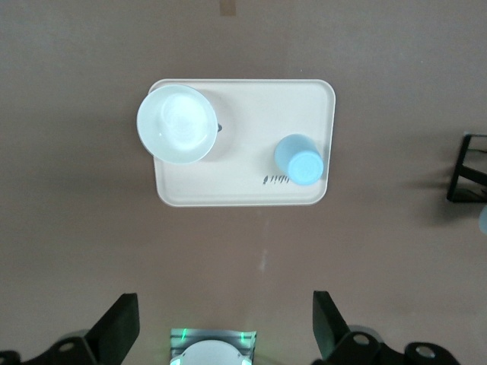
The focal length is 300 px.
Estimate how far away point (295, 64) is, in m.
0.469
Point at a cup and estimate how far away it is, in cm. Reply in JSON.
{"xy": [298, 159], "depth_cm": 43.7}
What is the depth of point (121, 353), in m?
0.128
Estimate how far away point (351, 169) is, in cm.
53.9
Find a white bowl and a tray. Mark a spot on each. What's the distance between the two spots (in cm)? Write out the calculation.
White bowl: pixel (176, 118), depth ≈ 47.0 cm
Tray: pixel (259, 112), depth ≈ 49.2 cm
Offset across the image ≈ 13.4 cm
Depth offset = 49.2 - 47.0 = 2.2 cm
Total distance = √(offset across the image² + depth offset²) = √(13.4² + 2.2²) = 13.6 cm
